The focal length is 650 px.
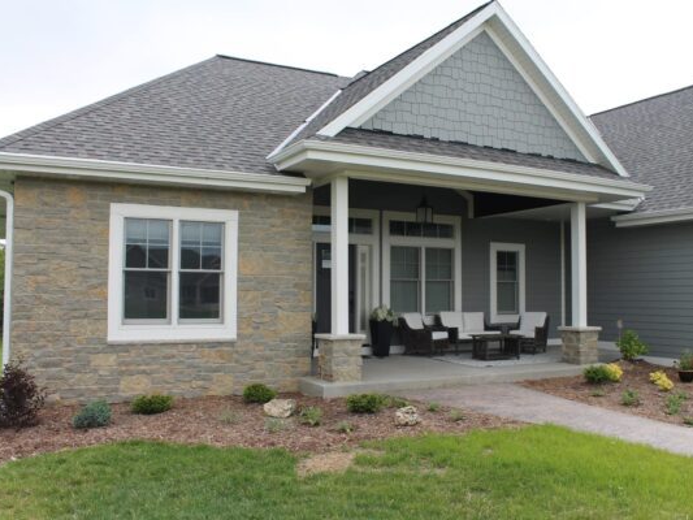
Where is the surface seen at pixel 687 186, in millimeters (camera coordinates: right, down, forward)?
(6658, -1436, 12453)

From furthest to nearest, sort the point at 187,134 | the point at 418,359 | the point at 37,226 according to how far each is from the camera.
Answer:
the point at 418,359 → the point at 187,134 → the point at 37,226

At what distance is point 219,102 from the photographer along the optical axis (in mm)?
11357

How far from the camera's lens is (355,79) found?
12.8m

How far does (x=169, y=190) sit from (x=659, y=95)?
47.3ft

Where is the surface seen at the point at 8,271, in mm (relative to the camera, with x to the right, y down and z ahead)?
(-4188, 137, 8108)

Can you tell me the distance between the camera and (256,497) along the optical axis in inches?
192

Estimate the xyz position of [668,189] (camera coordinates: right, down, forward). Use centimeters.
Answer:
(647, -142, 1280)

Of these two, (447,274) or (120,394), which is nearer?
(120,394)

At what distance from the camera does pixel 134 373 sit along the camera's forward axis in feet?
28.0

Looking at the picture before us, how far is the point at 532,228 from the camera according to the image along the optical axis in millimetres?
14539

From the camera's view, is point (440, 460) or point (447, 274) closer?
point (440, 460)

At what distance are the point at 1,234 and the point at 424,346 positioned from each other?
37.6 feet

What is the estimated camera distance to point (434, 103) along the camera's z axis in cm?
1023

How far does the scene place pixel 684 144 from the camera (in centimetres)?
1418

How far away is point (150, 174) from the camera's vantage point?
844cm

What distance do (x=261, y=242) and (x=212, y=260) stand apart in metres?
0.75

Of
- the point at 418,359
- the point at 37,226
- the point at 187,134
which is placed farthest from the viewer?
the point at 418,359

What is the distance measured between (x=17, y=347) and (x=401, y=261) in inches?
284

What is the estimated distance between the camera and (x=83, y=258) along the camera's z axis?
838 centimetres

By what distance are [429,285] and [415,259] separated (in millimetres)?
623

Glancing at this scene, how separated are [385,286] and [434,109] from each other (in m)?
3.83
